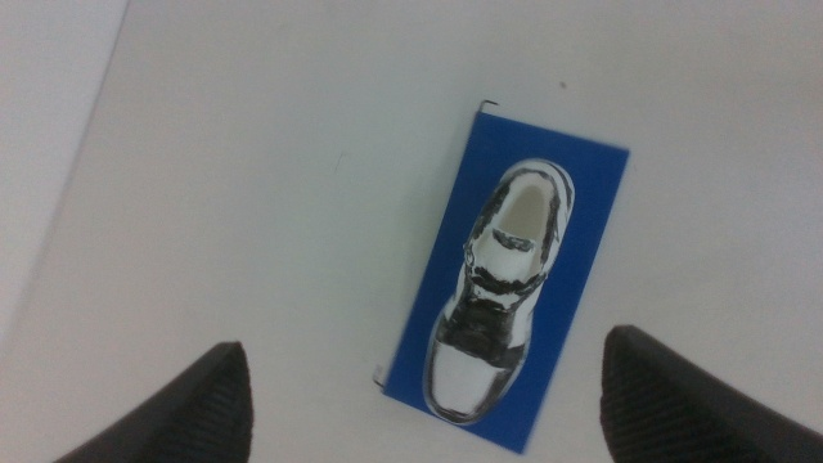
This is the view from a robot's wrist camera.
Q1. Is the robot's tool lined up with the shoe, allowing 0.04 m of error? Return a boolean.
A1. False

